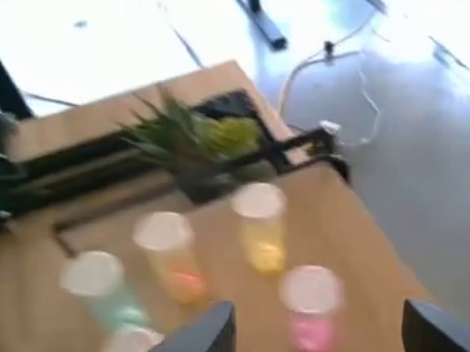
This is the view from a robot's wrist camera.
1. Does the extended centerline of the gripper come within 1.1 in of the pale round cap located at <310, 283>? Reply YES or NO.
NO
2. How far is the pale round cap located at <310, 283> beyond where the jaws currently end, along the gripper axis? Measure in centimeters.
roughly 9.9 cm
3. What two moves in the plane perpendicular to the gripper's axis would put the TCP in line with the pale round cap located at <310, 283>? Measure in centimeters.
right: 0.2 cm; down: 4.0 cm
